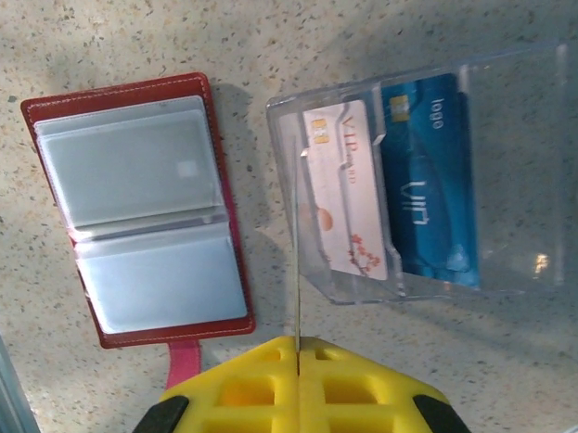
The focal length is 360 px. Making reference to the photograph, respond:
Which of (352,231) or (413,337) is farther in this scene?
(413,337)

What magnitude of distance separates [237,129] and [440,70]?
0.113m

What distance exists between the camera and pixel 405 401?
2.35 inches

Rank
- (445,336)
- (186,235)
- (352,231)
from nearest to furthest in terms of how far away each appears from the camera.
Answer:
(352,231) < (186,235) < (445,336)

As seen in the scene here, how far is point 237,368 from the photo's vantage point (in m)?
0.072

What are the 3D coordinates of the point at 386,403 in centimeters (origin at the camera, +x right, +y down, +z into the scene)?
(1.6, 3.2, 6.0)

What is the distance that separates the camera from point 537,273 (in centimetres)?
21.9

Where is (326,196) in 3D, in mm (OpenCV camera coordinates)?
(19, -10, 183)

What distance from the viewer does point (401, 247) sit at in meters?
0.179

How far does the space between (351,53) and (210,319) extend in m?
0.175

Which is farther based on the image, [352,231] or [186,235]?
[186,235]

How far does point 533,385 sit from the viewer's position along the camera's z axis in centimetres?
24.1

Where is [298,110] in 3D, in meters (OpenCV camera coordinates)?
(0.005, -0.056, 0.192)

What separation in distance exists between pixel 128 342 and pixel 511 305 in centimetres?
24.7

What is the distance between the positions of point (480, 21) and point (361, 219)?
0.120 meters

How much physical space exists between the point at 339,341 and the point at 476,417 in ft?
0.381

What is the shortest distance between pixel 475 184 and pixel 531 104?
50 millimetres

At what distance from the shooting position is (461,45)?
18.7 cm

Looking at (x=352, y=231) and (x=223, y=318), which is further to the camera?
(x=223, y=318)

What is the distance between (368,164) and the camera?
0.161 m

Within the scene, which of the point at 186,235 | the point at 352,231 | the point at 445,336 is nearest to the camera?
the point at 352,231

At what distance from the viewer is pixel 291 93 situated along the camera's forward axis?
197 mm

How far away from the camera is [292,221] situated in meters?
0.214
